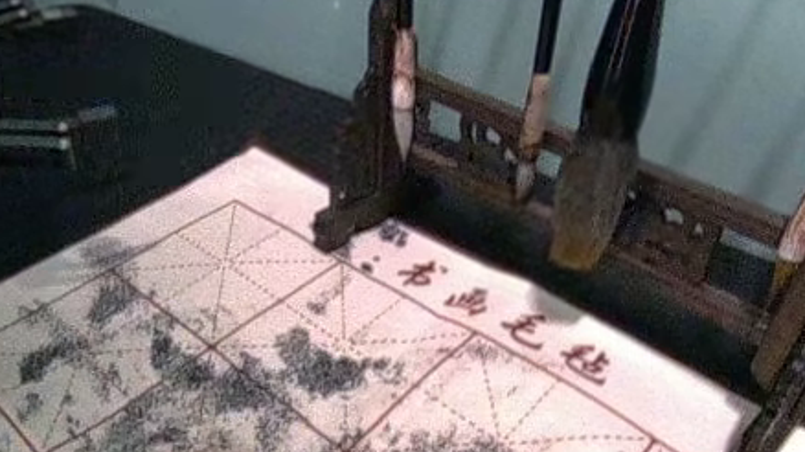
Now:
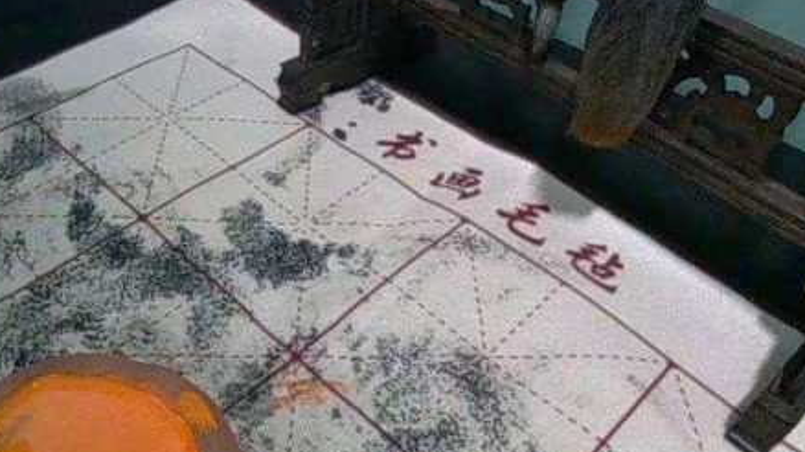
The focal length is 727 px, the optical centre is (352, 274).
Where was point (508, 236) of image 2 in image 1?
[512, 343]
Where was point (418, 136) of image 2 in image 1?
[431, 265]
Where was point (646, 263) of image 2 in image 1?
[628, 358]
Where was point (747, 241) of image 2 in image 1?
[711, 334]
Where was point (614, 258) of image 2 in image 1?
[601, 355]
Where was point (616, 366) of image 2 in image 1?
[608, 444]
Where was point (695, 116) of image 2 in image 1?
[647, 241]
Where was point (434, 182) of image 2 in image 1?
[448, 303]
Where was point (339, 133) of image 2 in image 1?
[365, 266]
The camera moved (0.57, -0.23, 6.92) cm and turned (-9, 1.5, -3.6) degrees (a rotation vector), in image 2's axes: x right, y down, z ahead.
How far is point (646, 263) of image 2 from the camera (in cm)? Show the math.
Match in image 1: (628, 358)
Lens distortion: small
Without the rotation = (628, 358) rotated by (9, -1.5, 3.6) degrees = (602, 260)
Parallax in x = 602 − 646 = -44 px
Pixels from centre = 602 − 352 = 250 px
Depth = (focal length × move right − pixels from centre × move ahead) / parallax = (727 × 0.57 − 250 × 6.92) / (-44) = (414.39 − 1730) / (-44) = -1315.61 / (-44) = 29.9 cm
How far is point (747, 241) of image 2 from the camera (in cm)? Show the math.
Match in image 1: (711, 334)
Lens distortion: small
Without the rotation = (711, 334) rotated by (9, -1.5, 3.6) degrees = (686, 241)
Parallax in x = 686 − 747 = -61 px
Pixels from centre = 686 − 352 = 334 px
Depth = (focal length × move right − pixels from centre × move ahead) / parallax = (727 × 0.57 − 334 × 6.92) / (-61) = (414.39 − 2311.28) / (-61) = -1896.89 / (-61) = 31.1 cm
